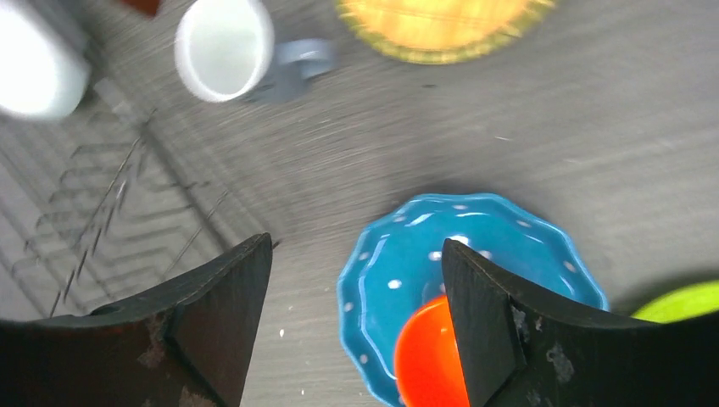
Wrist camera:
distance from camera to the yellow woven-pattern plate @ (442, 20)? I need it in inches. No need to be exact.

10 in

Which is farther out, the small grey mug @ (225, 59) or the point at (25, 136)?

The point at (25, 136)

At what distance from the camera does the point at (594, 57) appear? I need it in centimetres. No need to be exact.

25 cm

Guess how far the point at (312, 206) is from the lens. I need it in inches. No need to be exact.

13 in

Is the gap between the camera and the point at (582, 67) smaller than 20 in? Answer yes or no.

Yes

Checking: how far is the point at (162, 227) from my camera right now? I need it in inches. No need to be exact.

15 in

